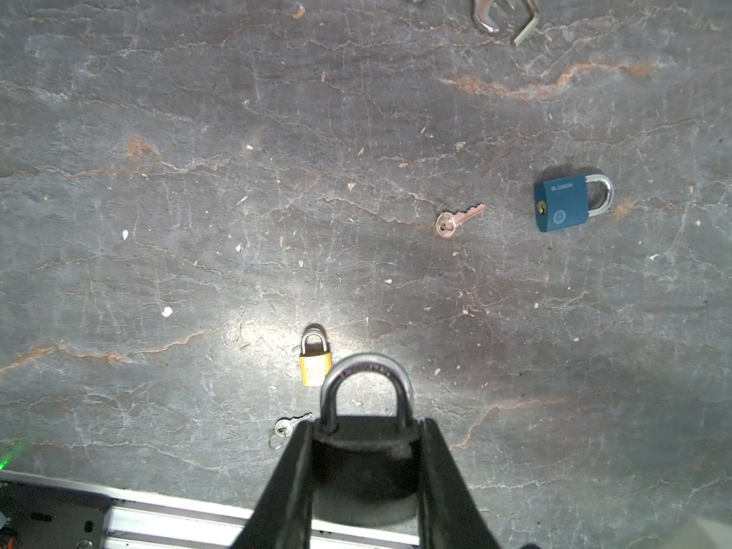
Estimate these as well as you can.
Operator: How far away from the viewer does the black padlock near (363,470) sit?
A: 2.4 centimeters
B: 4.5 centimeters
C: 8.3 centimeters
D: 1.3 centimeters
Robot: C
Operator: Between the brass key near (455,220) and the surface at (404,268), how far is it?
A: 5.4 centimeters
B: 10.8 centimeters
Robot: A
Operator: does the camera sit more than 20 centimeters from the brass key near (455,220)
A: Yes
B: No
Robot: A
Operator: Report the depth value at the blue padlock near (562,202).
A: 64.1 centimeters
B: 23.8 centimeters
C: 39.1 centimeters
D: 105.1 centimeters
Robot: B
Operator: Estimate the camera's range to the small brass padlock near (315,364).
A: 7.5 centimeters
B: 13.6 centimeters
C: 24.6 centimeters
D: 44.4 centimeters
Robot: C
